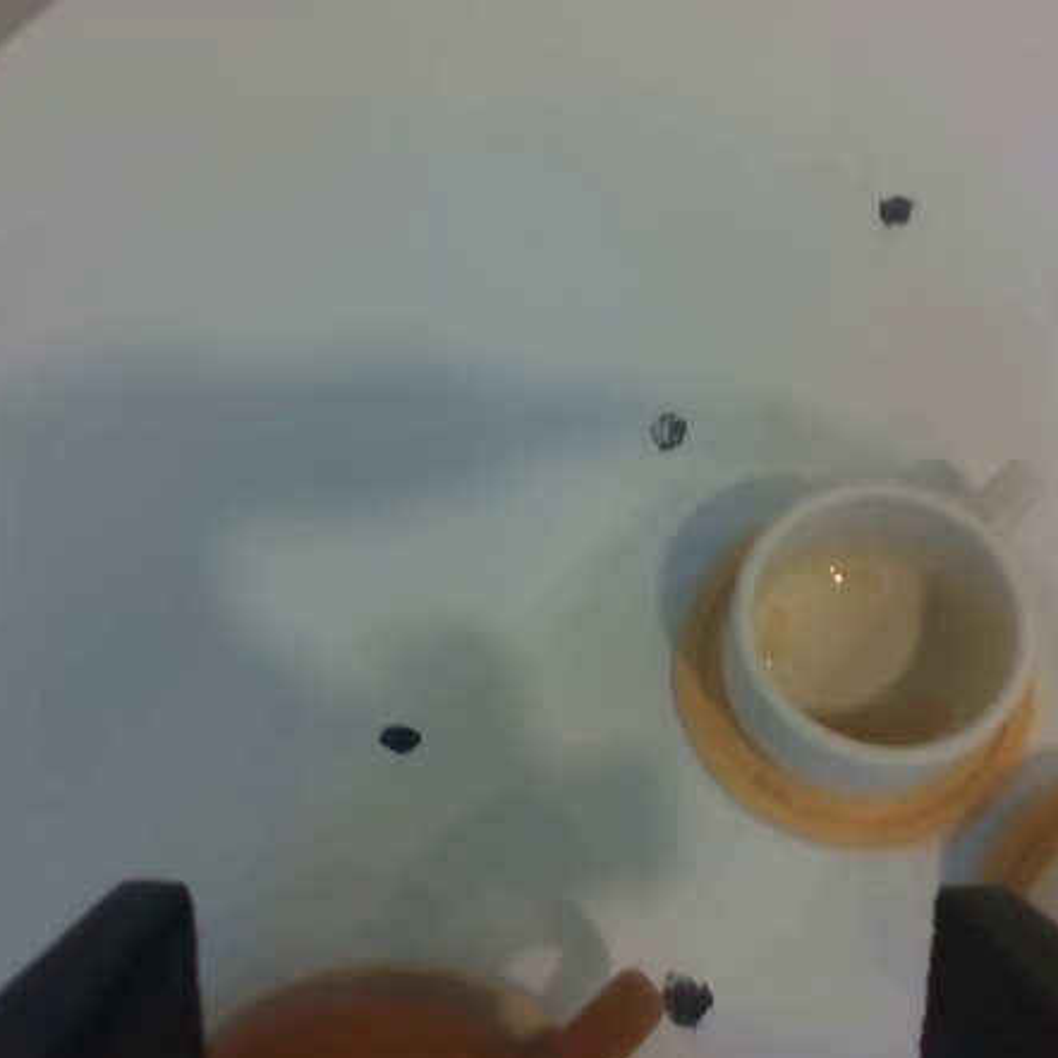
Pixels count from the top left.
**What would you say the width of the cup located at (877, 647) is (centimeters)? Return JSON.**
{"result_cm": 5.5}

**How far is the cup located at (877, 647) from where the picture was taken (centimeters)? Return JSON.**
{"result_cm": 30.1}

